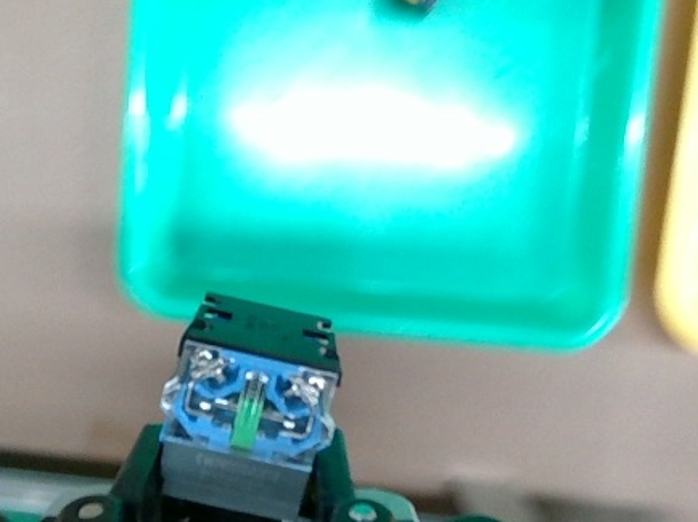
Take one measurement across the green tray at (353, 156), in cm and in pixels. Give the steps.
True size ~ 24.9 cm
Edge pixels: (131, 71), (648, 101)
Apparent size = sqrt((648 - 131)**2 + (101 - 71)**2) = 518 px
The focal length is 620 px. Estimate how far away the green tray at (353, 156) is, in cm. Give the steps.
Depth = focal length * true size / apparent size = 620 * 24.9 / 518 = 29.8 cm
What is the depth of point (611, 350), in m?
0.328
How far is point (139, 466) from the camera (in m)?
0.136
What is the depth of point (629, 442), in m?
0.332
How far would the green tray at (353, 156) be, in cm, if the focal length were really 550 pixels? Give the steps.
Depth = focal length * true size / apparent size = 550 * 24.9 / 518 = 26.4 cm
